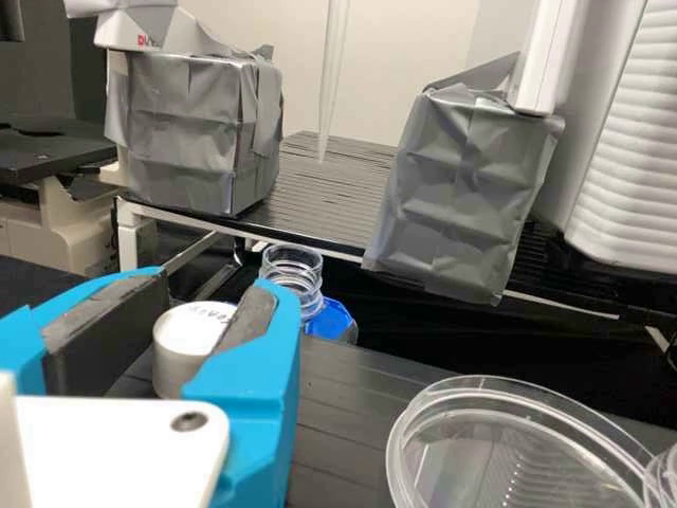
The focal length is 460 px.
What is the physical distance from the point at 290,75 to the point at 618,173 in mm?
782

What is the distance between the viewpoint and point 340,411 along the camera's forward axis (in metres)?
0.18

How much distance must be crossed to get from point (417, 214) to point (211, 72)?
174 millimetres

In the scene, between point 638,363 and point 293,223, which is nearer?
point 293,223

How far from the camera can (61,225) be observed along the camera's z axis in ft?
1.33

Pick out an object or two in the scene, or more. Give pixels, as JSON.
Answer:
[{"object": "cap", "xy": [195, 337]}]

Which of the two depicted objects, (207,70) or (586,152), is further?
(207,70)

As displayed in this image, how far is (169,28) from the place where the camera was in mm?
346

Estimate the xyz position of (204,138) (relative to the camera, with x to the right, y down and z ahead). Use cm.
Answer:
(-9.7, -8.5, 33.8)

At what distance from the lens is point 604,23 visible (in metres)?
0.28

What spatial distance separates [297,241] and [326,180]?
188mm

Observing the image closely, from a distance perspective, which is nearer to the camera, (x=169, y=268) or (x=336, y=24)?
(x=336, y=24)

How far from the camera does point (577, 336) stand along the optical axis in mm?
555

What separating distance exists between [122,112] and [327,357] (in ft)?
0.85

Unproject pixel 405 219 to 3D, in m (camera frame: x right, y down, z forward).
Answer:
(0.044, -0.023, 0.302)

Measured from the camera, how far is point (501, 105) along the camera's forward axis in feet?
0.88

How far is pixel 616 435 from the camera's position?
170mm

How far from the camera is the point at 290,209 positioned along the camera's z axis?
1.353 feet
